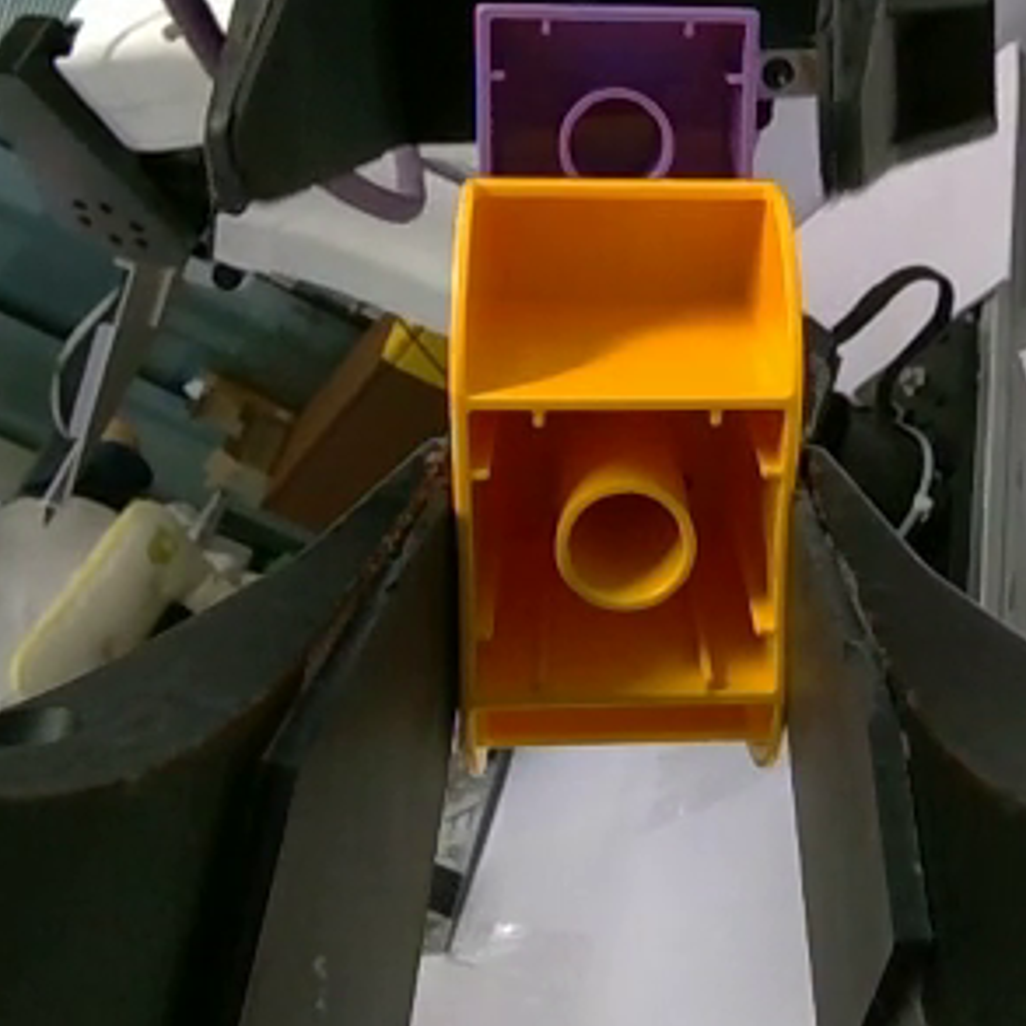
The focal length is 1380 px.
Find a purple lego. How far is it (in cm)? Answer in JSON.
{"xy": [593, 89], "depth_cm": 15.8}
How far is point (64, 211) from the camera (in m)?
0.525
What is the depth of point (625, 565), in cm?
13.2
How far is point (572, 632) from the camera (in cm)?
13.4
